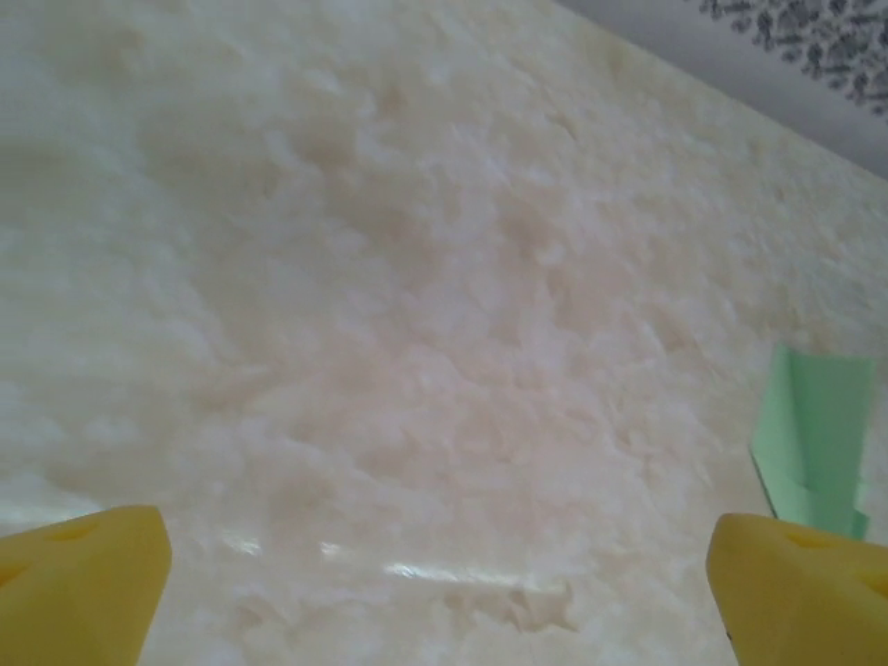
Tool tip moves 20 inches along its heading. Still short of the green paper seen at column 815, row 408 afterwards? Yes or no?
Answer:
no
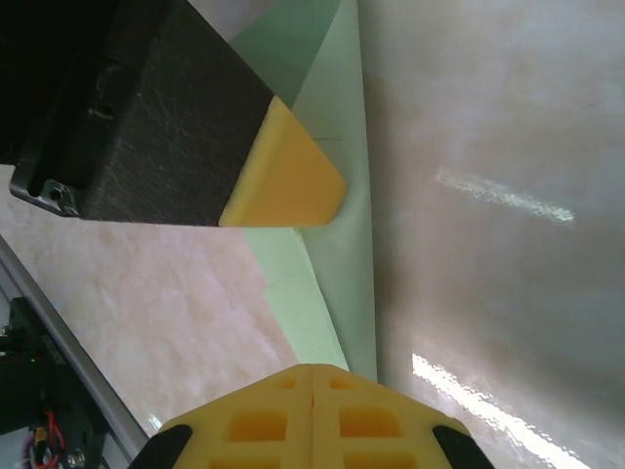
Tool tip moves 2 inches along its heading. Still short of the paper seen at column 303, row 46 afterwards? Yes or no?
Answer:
yes
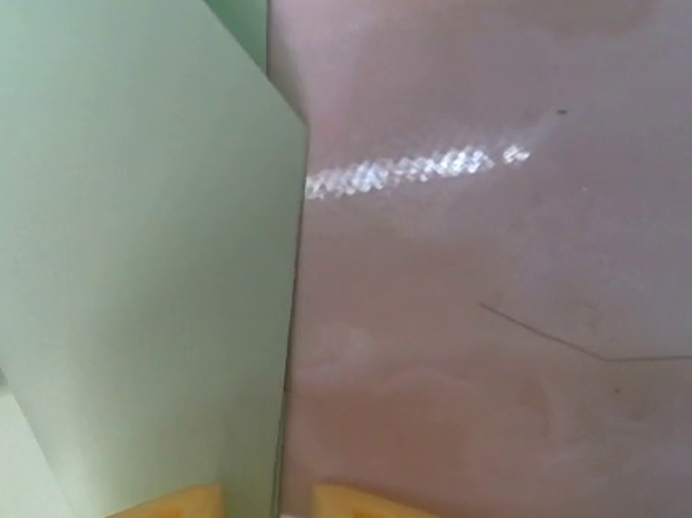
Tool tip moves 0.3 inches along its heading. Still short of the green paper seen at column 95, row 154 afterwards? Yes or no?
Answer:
yes
